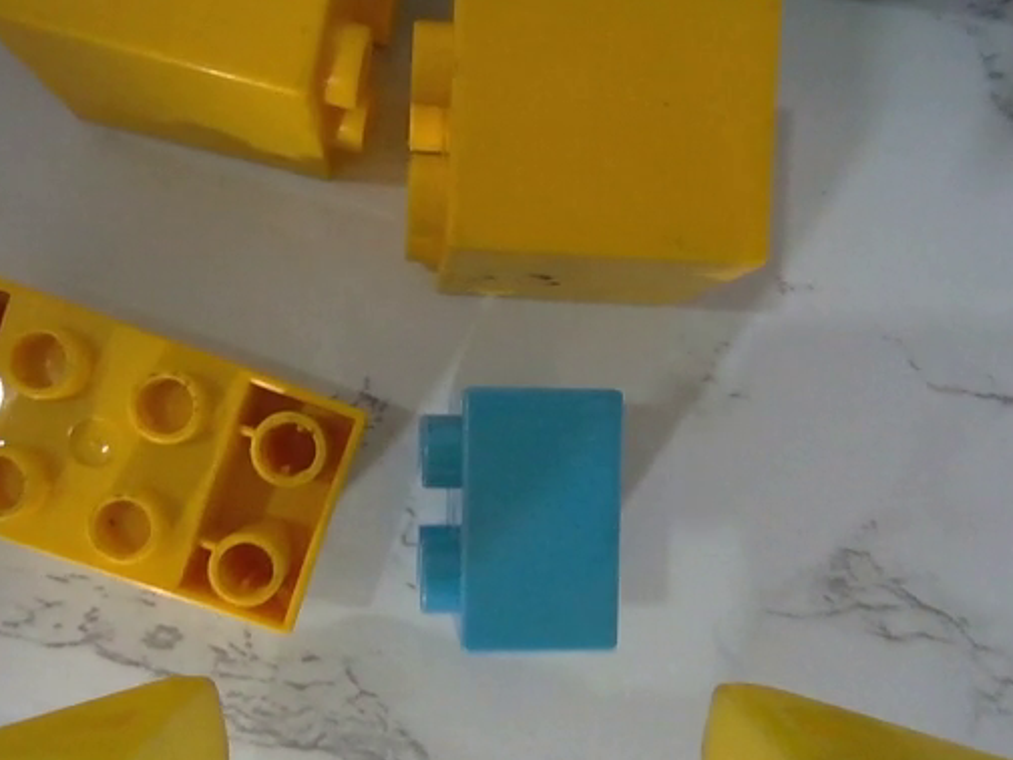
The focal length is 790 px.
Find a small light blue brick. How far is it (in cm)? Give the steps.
Pixel: (521, 517)
Edge pixels: (516, 653), (522, 390)
Apparent size = sqrt((522 - 516)**2 + (653 - 390)**2) = 263 px
Real size ~ 3.1 cm
Depth = focal length * real size / apparent size = 790 * 3.1 / 263 = 9.3 cm
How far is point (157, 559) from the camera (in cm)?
10.2
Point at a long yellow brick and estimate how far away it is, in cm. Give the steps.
Pixel: (89, 465)
Edge pixels: (52, 554), (130, 325)
Apparent size = sqrt((130 - 52)**2 + (554 - 325)**2) = 242 px
Real size ~ 3.1 cm
Depth = focal length * real size / apparent size = 790 * 3.1 / 242 = 10.1 cm
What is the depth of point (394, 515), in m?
0.12
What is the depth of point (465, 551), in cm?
9.3
